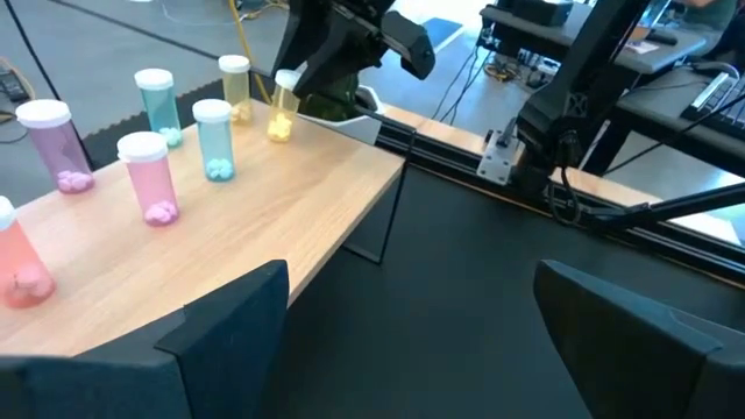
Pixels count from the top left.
> If the pink bottle located at (x=141, y=146) is ranked as more distant from the camera than the yellowish bottle located at (x=285, y=103), is that ranking wrong or correct?
Wrong.
> Shifting the yellowish bottle located at (x=285, y=103) which way, right or left in the camera view, would widen the horizontal gap between it and the pink bottle located at (x=141, y=146)?
Right.
